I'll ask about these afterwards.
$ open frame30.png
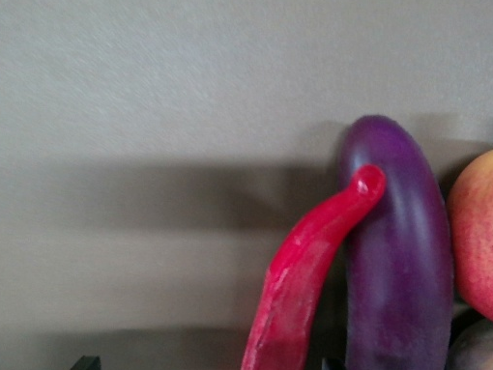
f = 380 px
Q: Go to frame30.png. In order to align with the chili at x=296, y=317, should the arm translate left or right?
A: Right
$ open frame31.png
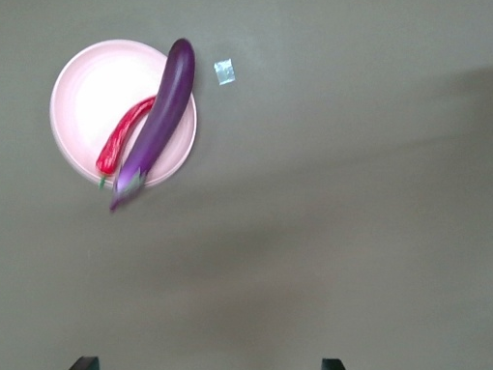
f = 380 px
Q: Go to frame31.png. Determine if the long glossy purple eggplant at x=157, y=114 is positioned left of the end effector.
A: Yes
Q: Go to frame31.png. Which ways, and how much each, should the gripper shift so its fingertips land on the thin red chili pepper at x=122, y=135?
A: Left: 5.9 inches; up: 6.1 inches; forward: 14.6 inches
